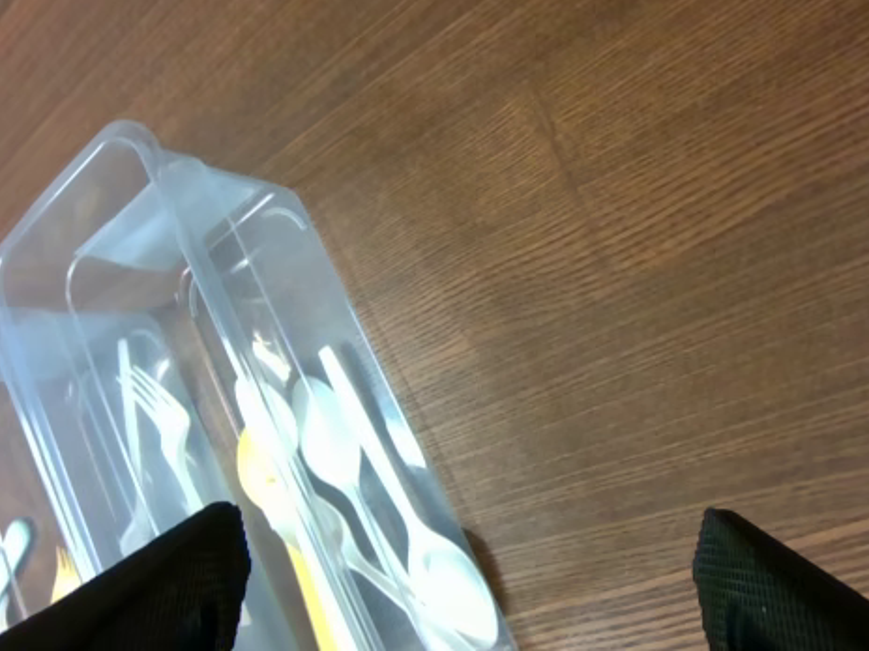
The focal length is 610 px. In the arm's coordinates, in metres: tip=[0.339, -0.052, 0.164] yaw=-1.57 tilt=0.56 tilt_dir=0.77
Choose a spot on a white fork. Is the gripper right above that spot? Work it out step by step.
White fork: pixel (162, 406)
Going straight down, the gripper lands at: (639, 382)
Gap right in the picture: about -0.292 m
Gap up in the picture: about -0.036 m
Picture right, in the arm's axes = (cos(yaw), sin(yaw)) = (cos(-1.57), sin(-1.57)) = (0.001, -1.000)
Picture up, in the arm's axes = (-sin(yaw), cos(yaw)) = (1.000, 0.001)
Move = gap right * picture right + gap up * picture up = -0.292 * (0.001, -1.000) + (-0.036) * (1.000, 0.001) = (-0.036, 0.292) m
Goal = tip + move = (0.339, -0.052) + (-0.036, 0.292) = (0.303, 0.240) m
Distance to move = sqrt((-0.036)^2 + 0.292^2) = 0.294 m
Lined up (within 0.02 m)? 0.294 >= 0.02, so no
